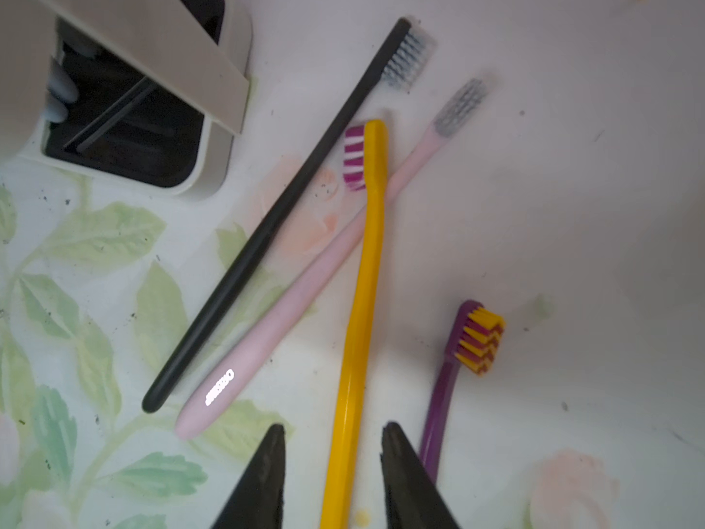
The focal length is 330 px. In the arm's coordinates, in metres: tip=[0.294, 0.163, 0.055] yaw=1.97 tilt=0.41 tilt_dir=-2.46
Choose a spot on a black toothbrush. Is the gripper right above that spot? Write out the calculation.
Black toothbrush: pixel (397, 61)
Where the gripper would land: (346, 375)
Offset right in the picture ~ 0.020 m
Offset up in the picture ~ 0.120 m
Picture right, in the arm's axes = (cos(yaw), sin(yaw)) = (cos(1.97), sin(1.97)) = (-0.389, 0.921)
Picture up, in the arm's axes = (-sin(yaw), cos(yaw)) = (-0.921, -0.389)
Move = offset right * picture right + offset up * picture up = 0.020 * (-0.389, 0.921) + 0.120 * (-0.921, -0.389) = (-0.118, -0.028) m
Goal = tip + move = (0.294, 0.163) + (-0.118, -0.028) = (0.176, 0.135) m
Distance to move = sqrt((-0.118)**2 + (-0.028)**2) = 0.121 m
Lined up (within 0.02 m)? 0.121 >= 0.02, so no
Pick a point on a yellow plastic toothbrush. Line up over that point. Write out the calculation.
Yellow plastic toothbrush: pixel (365, 140)
Where the gripper would land: (346, 375)
Offset right in the picture ~ 0.007 m
Offset up in the picture ~ 0.088 m
Picture right, in the arm's axes = (cos(yaw), sin(yaw)) = (cos(1.97), sin(1.97)) = (-0.389, 0.921)
Picture up, in the arm's axes = (-sin(yaw), cos(yaw)) = (-0.921, -0.389)
Move = offset right * picture right + offset up * picture up = 0.007 * (-0.389, 0.921) + 0.088 * (-0.921, -0.389) = (-0.084, -0.028) m
Goal = tip + move = (0.294, 0.163) + (-0.084, -0.028) = (0.210, 0.135) m
Distance to move = sqrt((-0.084)**2 + (-0.028)**2) = 0.089 m
Lined up before the move (within 0.02 m)? 0.089 >= 0.02, so no
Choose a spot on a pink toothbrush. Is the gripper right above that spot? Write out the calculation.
Pink toothbrush: pixel (230, 376)
Where the gripper would land: (346, 375)
Offset right in the picture ~ -0.053 m
Offset up in the picture ~ -0.007 m
Picture right, in the arm's axes = (cos(yaw), sin(yaw)) = (cos(1.97), sin(1.97)) = (-0.389, 0.921)
Picture up, in the arm's axes = (-sin(yaw), cos(yaw)) = (-0.921, -0.389)
Move = offset right * picture right + offset up * picture up = -0.053 * (-0.389, 0.921) + (-0.007) * (-0.921, -0.389) = (0.027, -0.046) m
Goal = tip + move = (0.294, 0.163) + (0.027, -0.046) = (0.321, 0.117) m
Distance to move = sqrt(0.027**2 + (-0.046)**2) = 0.053 m
Lined up (within 0.02 m)? 0.053 >= 0.02, so no
